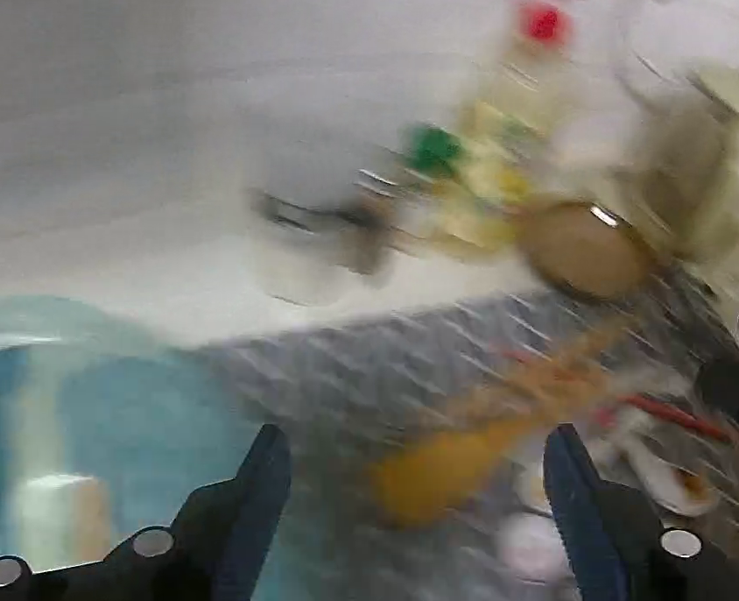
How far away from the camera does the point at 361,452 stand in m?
0.360

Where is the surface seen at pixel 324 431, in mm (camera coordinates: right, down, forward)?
(-32, 90, 366)

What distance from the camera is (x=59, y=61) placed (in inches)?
12.05

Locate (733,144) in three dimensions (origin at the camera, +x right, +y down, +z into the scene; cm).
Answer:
(30.7, -13.5, 37.1)

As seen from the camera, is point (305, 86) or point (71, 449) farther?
point (305, 86)

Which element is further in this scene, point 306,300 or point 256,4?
point 306,300

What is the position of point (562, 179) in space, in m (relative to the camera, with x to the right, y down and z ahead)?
(0.208, -0.132, 0.551)

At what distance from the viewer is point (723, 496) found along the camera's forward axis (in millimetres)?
355

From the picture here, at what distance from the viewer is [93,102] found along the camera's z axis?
34.0cm

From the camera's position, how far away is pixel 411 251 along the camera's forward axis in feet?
1.615

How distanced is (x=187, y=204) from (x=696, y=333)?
48.2 cm

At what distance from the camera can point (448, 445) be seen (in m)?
0.369

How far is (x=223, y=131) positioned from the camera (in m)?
0.404

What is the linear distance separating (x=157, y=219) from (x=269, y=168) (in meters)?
0.129

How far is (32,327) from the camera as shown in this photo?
38.8cm

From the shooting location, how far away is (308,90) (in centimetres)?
40.2

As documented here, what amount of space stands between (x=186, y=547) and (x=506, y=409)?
1.138ft

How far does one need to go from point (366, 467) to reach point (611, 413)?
0.669 ft

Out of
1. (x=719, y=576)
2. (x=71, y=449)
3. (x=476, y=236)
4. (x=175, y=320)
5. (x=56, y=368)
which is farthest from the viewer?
(x=476, y=236)

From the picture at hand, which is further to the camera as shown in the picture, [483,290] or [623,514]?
[483,290]

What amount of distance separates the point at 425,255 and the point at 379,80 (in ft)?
0.541

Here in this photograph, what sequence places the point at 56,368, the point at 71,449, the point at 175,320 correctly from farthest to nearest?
the point at 175,320 → the point at 56,368 → the point at 71,449

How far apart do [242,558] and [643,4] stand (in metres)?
0.551
